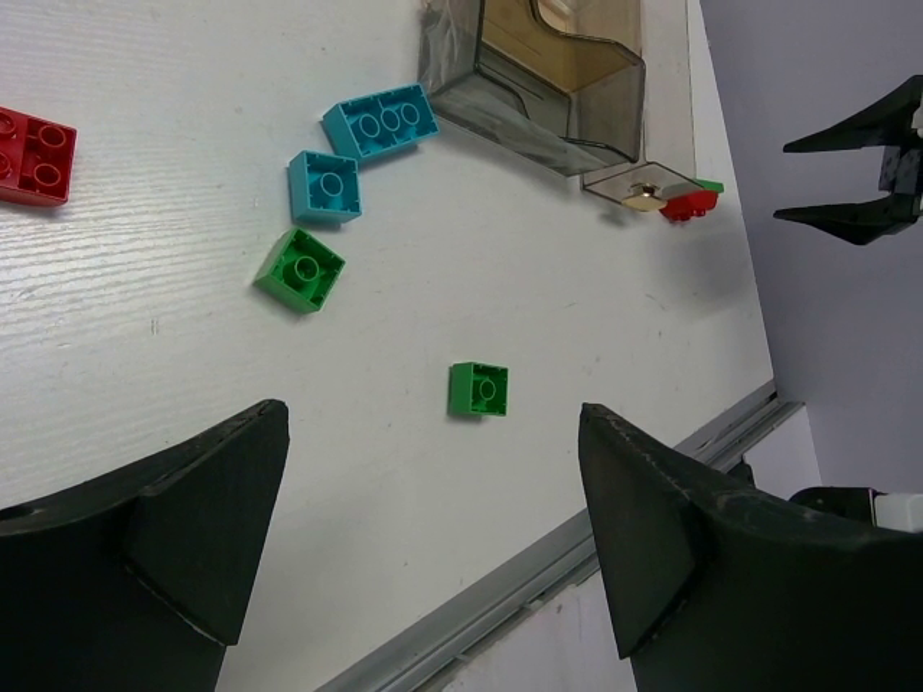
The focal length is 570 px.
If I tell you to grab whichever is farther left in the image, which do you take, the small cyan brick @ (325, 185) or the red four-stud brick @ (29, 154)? The red four-stud brick.
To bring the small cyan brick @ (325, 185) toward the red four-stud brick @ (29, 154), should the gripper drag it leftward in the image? Yes.
